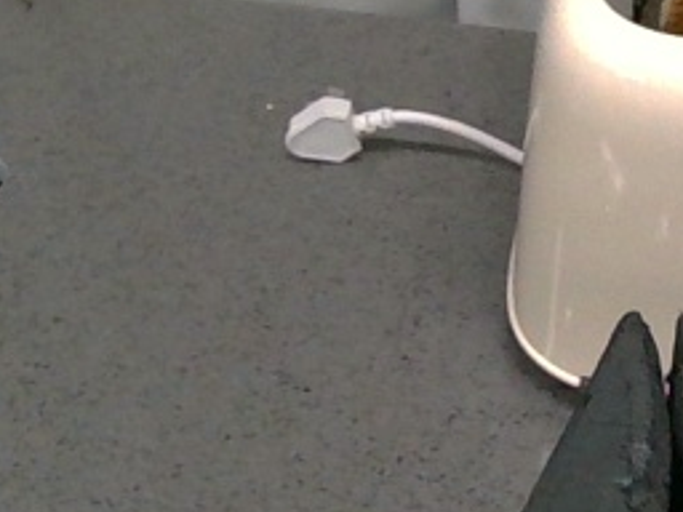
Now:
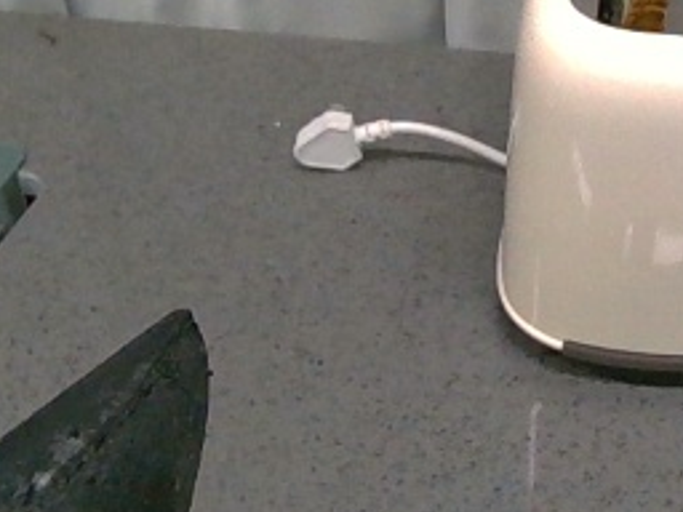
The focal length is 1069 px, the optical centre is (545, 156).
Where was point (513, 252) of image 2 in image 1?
[527, 272]
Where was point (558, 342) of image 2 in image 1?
[575, 378]
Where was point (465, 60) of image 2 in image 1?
[478, 37]
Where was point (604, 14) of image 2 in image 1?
[638, 7]
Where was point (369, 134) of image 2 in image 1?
[369, 124]
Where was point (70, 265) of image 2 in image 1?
[33, 265]
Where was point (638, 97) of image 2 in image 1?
[679, 113]
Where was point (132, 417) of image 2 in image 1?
on the gripper
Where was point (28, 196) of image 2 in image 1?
out of view
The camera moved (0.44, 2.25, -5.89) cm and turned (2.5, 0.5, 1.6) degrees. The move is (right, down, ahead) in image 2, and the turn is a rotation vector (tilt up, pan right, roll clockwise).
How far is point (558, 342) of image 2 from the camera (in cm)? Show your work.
Match in image 1: (575, 378)
Lens distortion: small
Without the rotation = (575, 378) rotated by (-2.5, -0.5, -1.6) degrees = (573, 426)
Parallax in y = 426 - 342 = 84 px
Pixels from centre = 426 - 156 = 270 px
Depth = (focal length * move down - pixels from centre * move ahead) / parallax = (1069 * 2.25 - 270 * (-5.89)) / 84 = (2405.25 - (-1590.3)) / 84 = 3995.55 / 84 = 47.6 cm
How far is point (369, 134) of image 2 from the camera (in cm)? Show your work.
Match in image 1: (369, 124)
Lens distortion: small
Without the rotation = (369, 124) rotated by (-2.5, -0.5, -1.6) degrees = (359, 176)
Parallax in y = 176 - 134 = 42 px
Pixels from centre = 176 - 156 = 20 px
Depth = (focal length * move down - pixels from centre * move ahead) / parallax = (1069 * 2.25 - 20 * (-5.89)) / 42 = (2405.25 - (-117.8)) / 42 = 2523.05 / 42 = 60.1 cm
